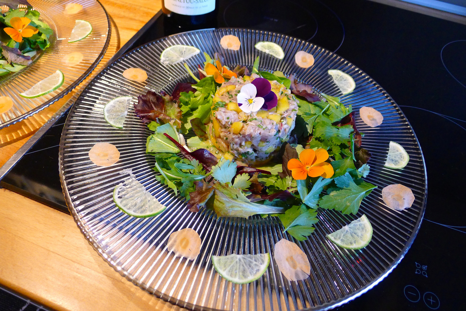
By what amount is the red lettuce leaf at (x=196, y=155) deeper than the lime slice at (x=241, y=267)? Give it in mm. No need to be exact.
The red lettuce leaf at (x=196, y=155) sits 71 millimeters further back.
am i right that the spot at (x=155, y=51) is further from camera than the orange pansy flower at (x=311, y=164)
yes
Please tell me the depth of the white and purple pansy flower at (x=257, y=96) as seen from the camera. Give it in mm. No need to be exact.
I'd say 310 millimeters.
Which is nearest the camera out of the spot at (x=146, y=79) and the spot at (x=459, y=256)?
Should be the spot at (x=459, y=256).
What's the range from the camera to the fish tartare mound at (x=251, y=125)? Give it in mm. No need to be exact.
Maybe 304 millimeters.
